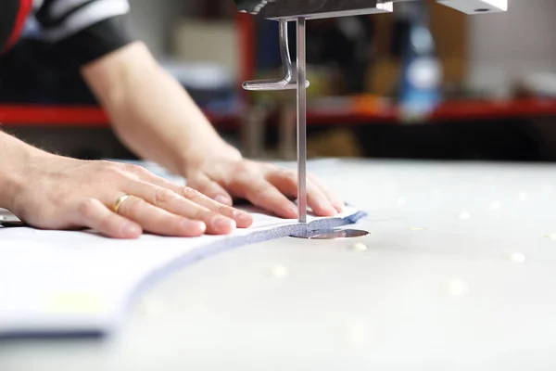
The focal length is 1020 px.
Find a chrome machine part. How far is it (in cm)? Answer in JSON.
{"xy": [286, 67], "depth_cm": 81.2}
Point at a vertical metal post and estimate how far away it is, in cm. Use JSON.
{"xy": [301, 120], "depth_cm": 81.2}
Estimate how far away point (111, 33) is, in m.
1.165
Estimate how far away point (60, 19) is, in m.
1.185
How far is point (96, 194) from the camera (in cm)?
74.8
